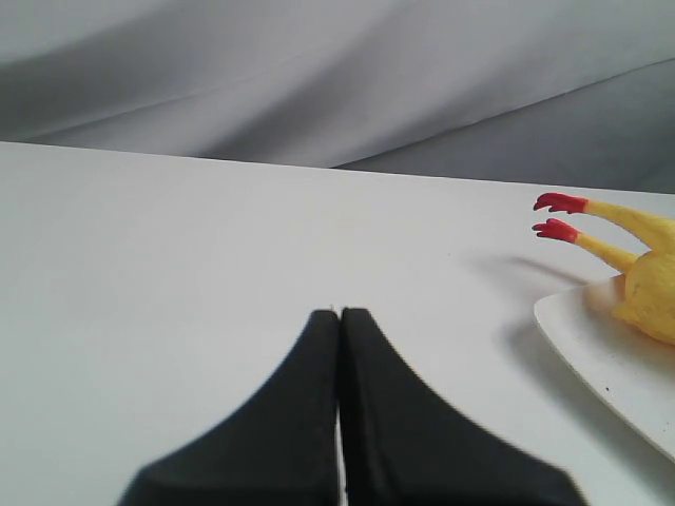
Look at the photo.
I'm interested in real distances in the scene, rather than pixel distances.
| straight-line distance the spot at (562, 24) to the spot at (469, 266) | 18.1in |
| farther one between the spot at (469, 266) and the spot at (658, 310) | The spot at (469, 266) |
| nearer to lens (the spot at (562, 24) / the spot at (57, 309)) | The spot at (57, 309) |
| the spot at (503, 368) depth (from camera) | 14.4in |
| nearest pick (the spot at (425, 35), the spot at (170, 138)) | The spot at (425, 35) |
| estimated 3D distance, the spot at (658, 310) to the spot at (170, 138) | 30.3in |
